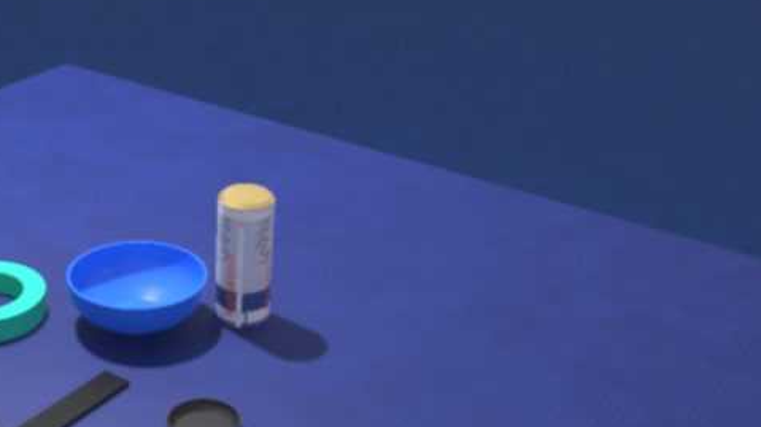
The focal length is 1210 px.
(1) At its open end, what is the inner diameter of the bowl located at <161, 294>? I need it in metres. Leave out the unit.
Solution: 0.129
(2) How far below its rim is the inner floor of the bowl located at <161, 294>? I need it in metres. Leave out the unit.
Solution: 0.046
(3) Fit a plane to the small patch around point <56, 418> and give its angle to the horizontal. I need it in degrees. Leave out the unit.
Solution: 1
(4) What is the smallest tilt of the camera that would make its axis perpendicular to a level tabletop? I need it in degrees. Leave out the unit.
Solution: 64
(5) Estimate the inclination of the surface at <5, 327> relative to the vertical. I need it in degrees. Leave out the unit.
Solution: 1
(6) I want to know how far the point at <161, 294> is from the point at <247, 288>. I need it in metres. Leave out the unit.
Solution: 0.107
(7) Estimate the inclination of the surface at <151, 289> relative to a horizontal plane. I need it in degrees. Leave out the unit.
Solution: 31
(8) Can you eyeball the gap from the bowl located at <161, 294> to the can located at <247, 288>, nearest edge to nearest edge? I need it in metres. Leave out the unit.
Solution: 0.009
